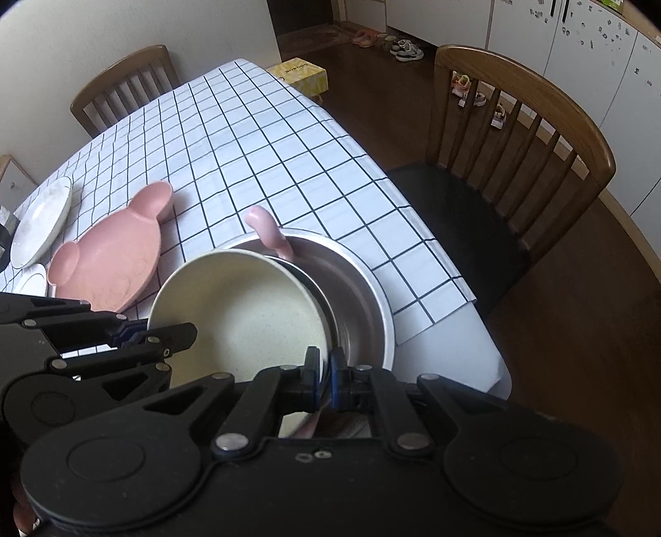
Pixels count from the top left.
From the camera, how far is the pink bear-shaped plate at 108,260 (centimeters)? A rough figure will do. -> around 33 cm
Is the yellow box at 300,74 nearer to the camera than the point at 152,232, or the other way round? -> the point at 152,232
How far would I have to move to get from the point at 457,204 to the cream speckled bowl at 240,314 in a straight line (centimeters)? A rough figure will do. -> around 65 cm
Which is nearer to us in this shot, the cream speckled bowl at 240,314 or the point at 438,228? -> the cream speckled bowl at 240,314
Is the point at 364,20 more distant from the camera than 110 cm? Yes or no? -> yes
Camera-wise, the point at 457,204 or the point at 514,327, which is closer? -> the point at 457,204
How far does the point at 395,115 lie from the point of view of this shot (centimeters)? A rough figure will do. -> around 147 cm
